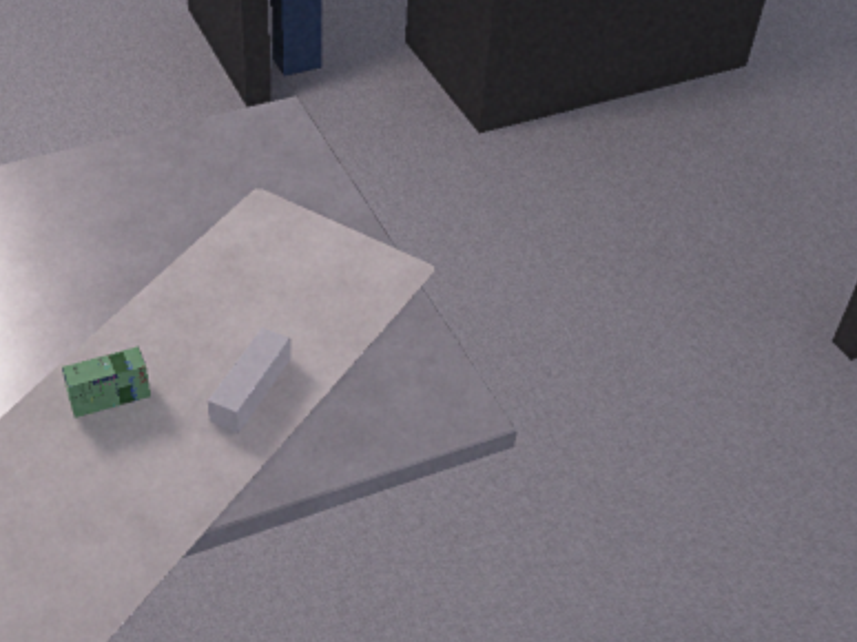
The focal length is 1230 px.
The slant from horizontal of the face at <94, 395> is 90°.
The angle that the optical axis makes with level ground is 46°.
